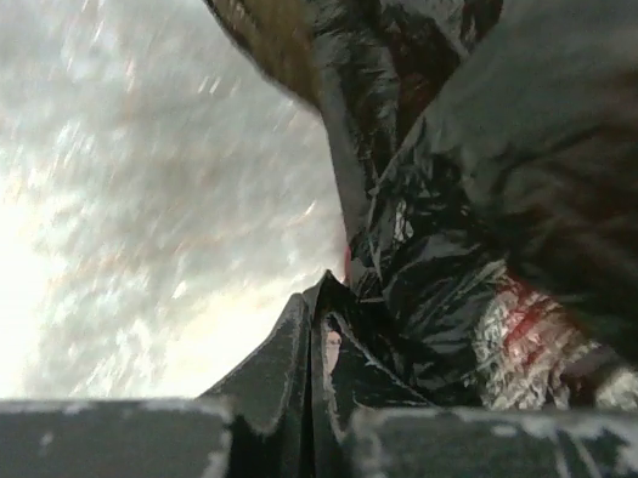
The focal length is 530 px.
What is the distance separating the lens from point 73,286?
308 mm

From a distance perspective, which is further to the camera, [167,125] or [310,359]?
[167,125]

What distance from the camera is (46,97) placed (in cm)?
29.4

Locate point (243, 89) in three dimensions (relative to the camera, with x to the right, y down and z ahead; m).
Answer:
(-0.050, -0.098, 0.344)

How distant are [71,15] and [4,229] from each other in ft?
0.418

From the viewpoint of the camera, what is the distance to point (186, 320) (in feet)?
1.111

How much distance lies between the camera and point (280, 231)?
363 millimetres

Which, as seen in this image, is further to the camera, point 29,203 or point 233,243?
point 233,243

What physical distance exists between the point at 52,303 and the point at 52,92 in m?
0.121

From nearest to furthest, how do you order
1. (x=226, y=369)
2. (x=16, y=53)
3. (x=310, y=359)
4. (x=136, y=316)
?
(x=310, y=359), (x=16, y=53), (x=136, y=316), (x=226, y=369)

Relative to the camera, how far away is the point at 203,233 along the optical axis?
34.0cm

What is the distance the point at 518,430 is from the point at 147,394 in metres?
0.334

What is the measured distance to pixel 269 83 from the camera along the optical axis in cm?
34.9

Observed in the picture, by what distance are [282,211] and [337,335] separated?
10.19 inches

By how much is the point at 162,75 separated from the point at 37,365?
187 mm

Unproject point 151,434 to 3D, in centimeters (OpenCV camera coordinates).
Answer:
(-1.0, 1.2, 3.2)

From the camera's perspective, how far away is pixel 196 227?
0.337 meters

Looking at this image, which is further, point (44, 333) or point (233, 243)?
point (233, 243)

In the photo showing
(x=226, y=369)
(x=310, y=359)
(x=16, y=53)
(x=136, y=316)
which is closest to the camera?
(x=310, y=359)

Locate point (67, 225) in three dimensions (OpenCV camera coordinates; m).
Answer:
(-0.147, -0.008, 0.304)

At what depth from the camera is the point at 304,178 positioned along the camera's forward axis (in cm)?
36.8

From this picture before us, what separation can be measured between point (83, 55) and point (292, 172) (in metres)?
0.146

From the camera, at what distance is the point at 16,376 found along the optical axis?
29.8 cm
